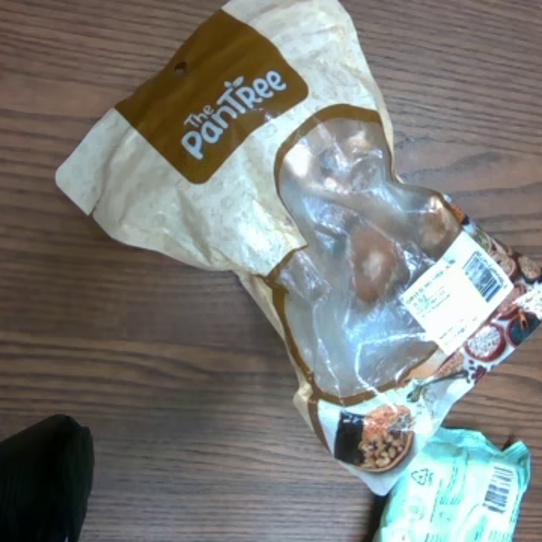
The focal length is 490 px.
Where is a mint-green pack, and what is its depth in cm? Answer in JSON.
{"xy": [458, 491], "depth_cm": 25.9}
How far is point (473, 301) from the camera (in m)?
0.237
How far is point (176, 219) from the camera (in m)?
0.207
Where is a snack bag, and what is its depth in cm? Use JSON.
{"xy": [231, 173], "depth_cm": 20.0}
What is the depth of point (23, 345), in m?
0.237
